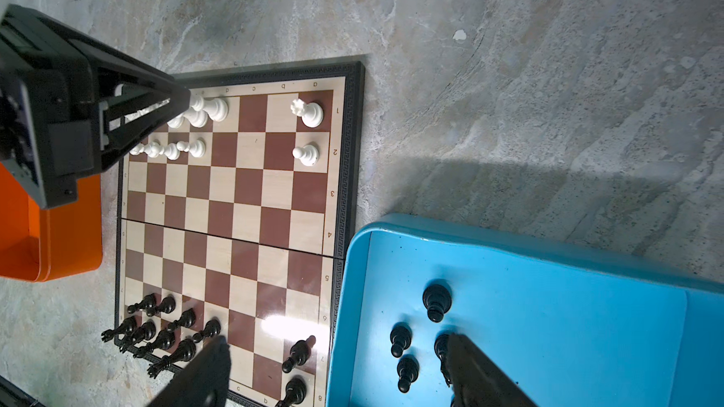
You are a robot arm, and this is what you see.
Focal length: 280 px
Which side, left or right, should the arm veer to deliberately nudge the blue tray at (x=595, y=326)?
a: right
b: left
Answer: a
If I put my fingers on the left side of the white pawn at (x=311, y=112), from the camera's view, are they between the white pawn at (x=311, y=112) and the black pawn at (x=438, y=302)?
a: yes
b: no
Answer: b
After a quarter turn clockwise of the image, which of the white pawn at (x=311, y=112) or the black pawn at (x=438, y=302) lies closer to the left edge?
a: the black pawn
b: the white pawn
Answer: a
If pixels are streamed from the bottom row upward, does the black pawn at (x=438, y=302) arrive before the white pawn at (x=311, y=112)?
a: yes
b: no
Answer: a
